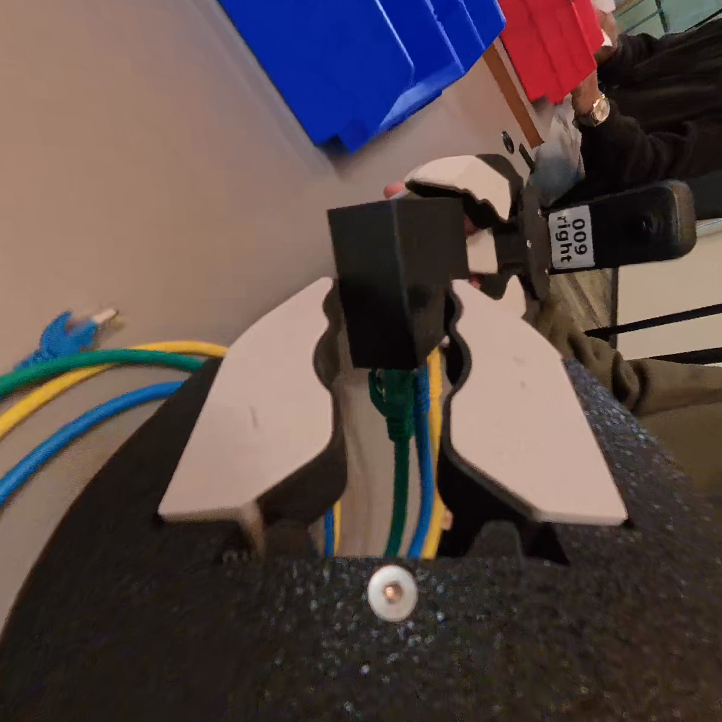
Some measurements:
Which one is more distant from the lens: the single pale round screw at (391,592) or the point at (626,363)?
point at (626,363)
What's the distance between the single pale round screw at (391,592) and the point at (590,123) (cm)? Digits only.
99.5
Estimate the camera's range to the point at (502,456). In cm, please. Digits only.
7.0
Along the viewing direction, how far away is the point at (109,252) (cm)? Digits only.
19.6
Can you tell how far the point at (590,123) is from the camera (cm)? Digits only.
74.9
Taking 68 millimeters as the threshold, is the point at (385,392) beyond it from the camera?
Yes.
